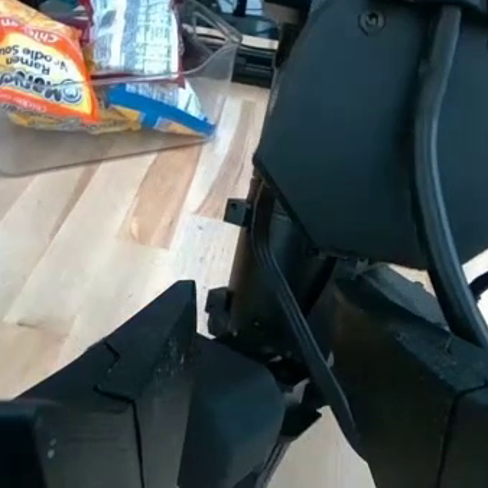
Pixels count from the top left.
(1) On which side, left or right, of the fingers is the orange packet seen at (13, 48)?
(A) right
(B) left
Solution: (B) left
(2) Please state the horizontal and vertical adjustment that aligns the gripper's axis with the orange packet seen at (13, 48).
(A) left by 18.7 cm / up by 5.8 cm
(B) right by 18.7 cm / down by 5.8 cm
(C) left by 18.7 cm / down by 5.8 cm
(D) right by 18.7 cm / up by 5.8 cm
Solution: (A) left by 18.7 cm / up by 5.8 cm
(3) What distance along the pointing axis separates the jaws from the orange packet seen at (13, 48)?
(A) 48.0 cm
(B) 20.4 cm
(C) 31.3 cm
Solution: (C) 31.3 cm
